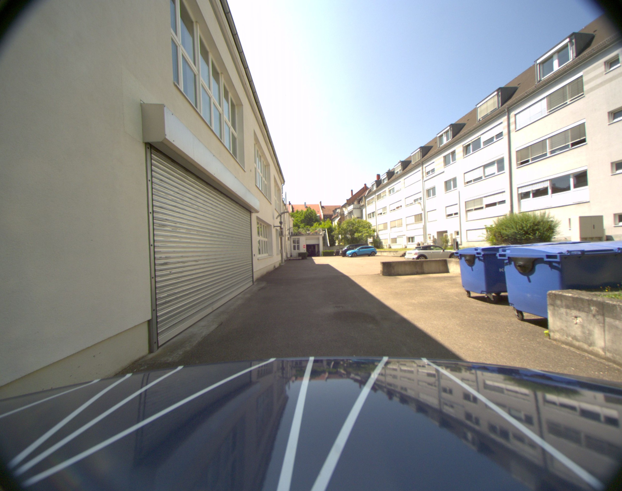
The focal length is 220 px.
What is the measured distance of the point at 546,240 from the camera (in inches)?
509

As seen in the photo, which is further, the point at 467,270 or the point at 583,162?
the point at 583,162

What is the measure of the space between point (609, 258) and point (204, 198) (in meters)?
7.43

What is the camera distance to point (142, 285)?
3218 mm

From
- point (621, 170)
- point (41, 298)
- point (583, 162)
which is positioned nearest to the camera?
point (41, 298)

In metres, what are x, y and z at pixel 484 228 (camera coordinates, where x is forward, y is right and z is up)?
(21.46, 16.94, 1.89)

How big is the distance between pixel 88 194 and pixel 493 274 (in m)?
7.12

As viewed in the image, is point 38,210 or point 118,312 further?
point 118,312

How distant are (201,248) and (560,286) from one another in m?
6.45

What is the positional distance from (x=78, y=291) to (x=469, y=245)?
2829 cm

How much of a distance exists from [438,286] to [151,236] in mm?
8412

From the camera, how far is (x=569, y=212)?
15003 millimetres

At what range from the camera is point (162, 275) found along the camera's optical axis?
3.70 meters

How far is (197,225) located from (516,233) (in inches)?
698

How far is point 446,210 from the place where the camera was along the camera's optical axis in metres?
26.2

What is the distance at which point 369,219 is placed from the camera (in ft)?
163

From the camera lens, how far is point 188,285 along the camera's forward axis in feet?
14.7

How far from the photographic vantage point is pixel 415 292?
727 centimetres

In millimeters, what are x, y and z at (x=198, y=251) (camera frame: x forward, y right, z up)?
(4941, -2574, -87)

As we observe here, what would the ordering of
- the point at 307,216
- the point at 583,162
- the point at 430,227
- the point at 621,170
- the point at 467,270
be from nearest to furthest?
the point at 467,270, the point at 621,170, the point at 583,162, the point at 430,227, the point at 307,216

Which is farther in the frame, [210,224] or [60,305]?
[210,224]

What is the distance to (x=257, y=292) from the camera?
28.4 feet

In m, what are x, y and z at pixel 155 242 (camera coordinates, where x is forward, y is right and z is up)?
(3.54, -2.55, 0.08)
